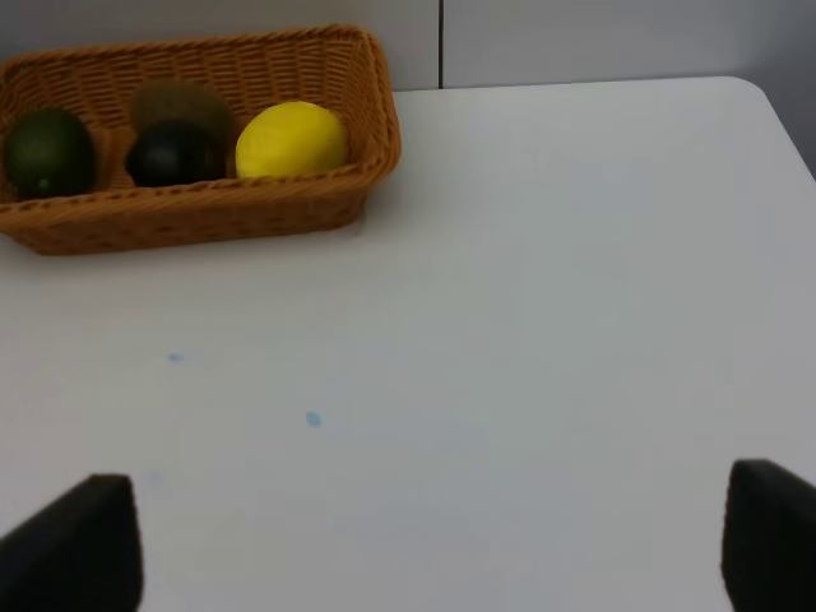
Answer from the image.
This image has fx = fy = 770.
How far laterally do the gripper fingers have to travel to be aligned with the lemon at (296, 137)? Relative to the jaws, the side-to-side position of the lemon at (296, 137) is 7.7 centimetres left.
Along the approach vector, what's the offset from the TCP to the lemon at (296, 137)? Measured along the approach axis, the fingertips are short of the lemon at (296, 137) by 42.4 centimetres.
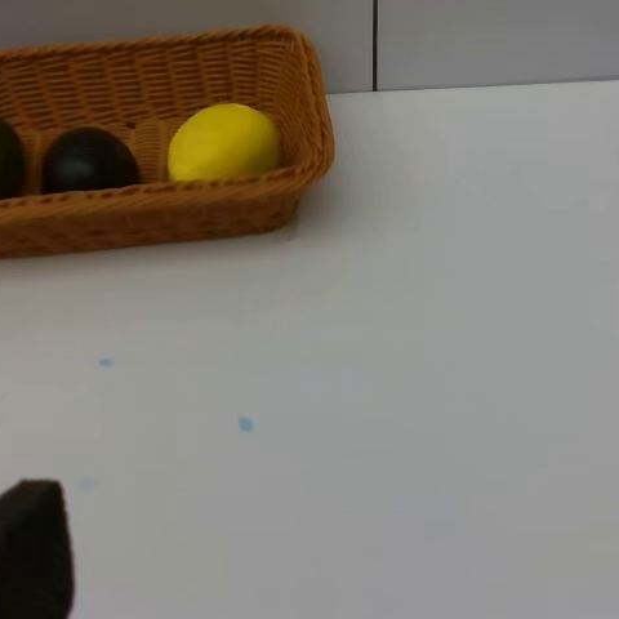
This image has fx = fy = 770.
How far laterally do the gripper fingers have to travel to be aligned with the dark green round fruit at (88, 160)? Relative to the jaws, the side-to-side position of the dark green round fruit at (88, 160) is 16.7 centimetres left.
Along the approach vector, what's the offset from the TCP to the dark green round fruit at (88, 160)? Measured along the approach axis, the fingertips are short of the dark green round fruit at (88, 160) by 41.1 centimetres.
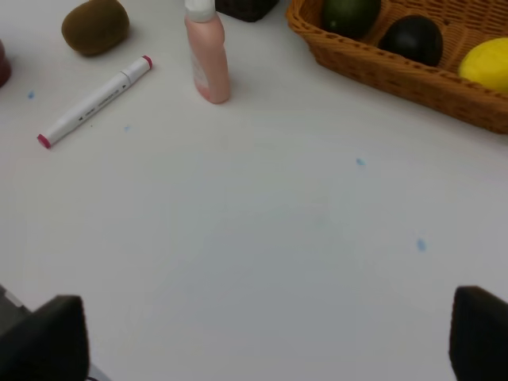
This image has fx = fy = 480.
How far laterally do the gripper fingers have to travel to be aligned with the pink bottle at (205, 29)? Relative to the jaws, the side-to-side position of the pink bottle at (205, 29) is 4.9 centimetres left.
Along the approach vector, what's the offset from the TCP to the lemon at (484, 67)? Measured along the approach axis, the fingertips are short of the lemon at (484, 67) by 36.6 centimetres.
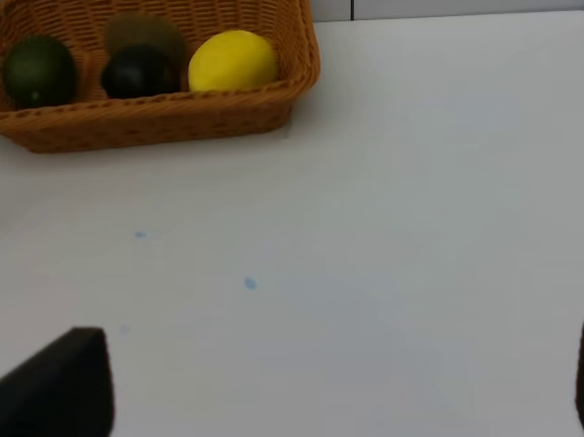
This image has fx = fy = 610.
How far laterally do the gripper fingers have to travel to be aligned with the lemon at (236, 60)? Relative to the jaws, the side-to-side position of the lemon at (236, 60) is 7.7 centimetres left.
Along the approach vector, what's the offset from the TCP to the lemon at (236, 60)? Measured along the approach axis, the fingertips are short of the lemon at (236, 60) by 42.3 centimetres.
